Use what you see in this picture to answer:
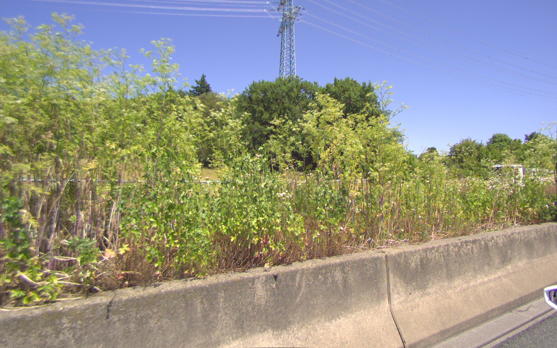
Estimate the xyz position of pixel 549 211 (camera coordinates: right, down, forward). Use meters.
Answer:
(4.68, 0.59, 4.97)

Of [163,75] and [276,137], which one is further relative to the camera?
[276,137]

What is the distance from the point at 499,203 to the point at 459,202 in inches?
26.9

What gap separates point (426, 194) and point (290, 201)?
1.64 metres

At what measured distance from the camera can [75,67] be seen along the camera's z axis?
236cm

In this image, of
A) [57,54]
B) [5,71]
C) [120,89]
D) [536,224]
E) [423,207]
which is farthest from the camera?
[536,224]

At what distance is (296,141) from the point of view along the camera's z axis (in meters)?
3.11

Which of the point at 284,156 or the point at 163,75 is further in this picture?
the point at 284,156

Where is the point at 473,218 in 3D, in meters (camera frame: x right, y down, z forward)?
(2.70, 0.57, 3.99)

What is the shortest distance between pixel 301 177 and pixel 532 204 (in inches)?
162

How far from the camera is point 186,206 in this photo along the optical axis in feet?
8.69

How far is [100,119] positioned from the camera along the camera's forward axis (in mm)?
2732

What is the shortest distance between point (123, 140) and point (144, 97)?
0.79m

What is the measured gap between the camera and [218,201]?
228 cm

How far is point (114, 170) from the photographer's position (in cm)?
249

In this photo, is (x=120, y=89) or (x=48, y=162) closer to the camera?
(x=48, y=162)

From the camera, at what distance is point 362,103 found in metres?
3.68

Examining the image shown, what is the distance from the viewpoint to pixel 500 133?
6871cm

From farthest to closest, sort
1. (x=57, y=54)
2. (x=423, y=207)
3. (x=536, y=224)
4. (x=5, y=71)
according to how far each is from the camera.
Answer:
(x=536, y=224), (x=423, y=207), (x=57, y=54), (x=5, y=71)

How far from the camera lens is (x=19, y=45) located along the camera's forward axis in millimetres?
1936

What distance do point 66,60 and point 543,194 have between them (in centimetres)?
723

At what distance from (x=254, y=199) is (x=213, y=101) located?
128 cm

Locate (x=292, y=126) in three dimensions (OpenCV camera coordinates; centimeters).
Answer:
(12, -51, 305)
